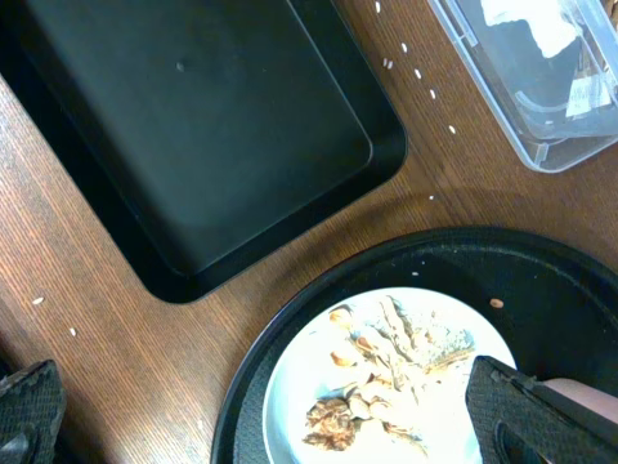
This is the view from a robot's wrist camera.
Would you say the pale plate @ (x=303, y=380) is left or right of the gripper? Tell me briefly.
With the gripper as reference, the pale plate @ (x=303, y=380) sits to the right.
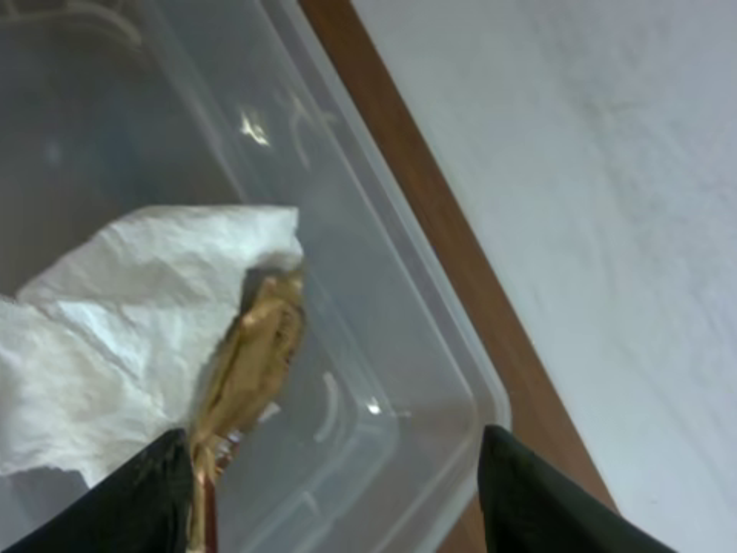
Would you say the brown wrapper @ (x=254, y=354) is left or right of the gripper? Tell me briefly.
With the gripper as reference, the brown wrapper @ (x=254, y=354) sits to the left.
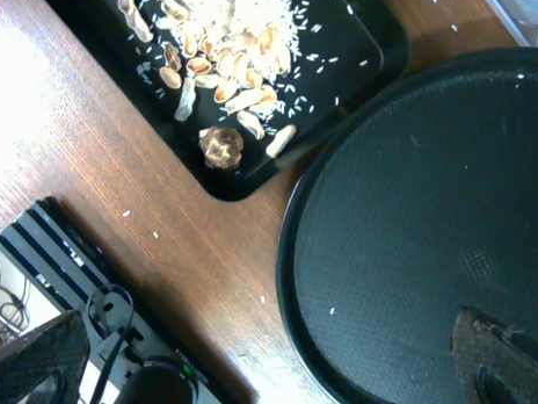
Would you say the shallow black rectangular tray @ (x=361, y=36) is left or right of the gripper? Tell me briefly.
With the gripper as reference, the shallow black rectangular tray @ (x=361, y=36) sits to the right.
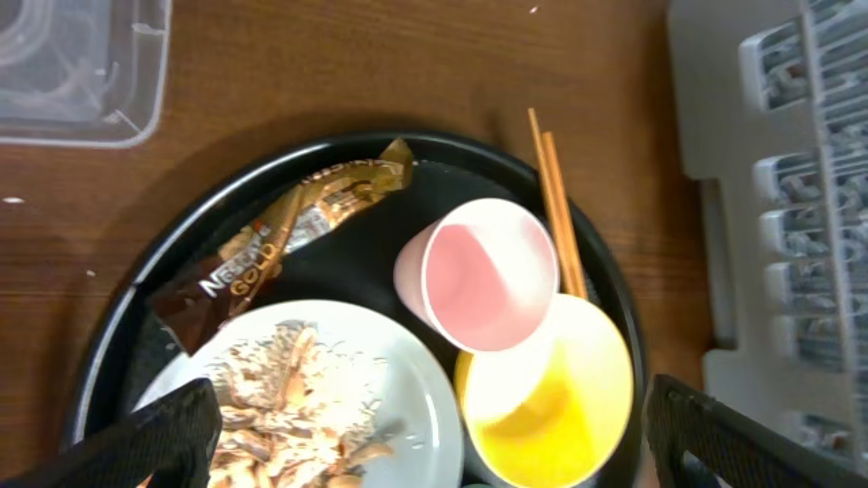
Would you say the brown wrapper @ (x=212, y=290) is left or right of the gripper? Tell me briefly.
With the gripper as reference, the brown wrapper @ (x=212, y=290) sits to the left.
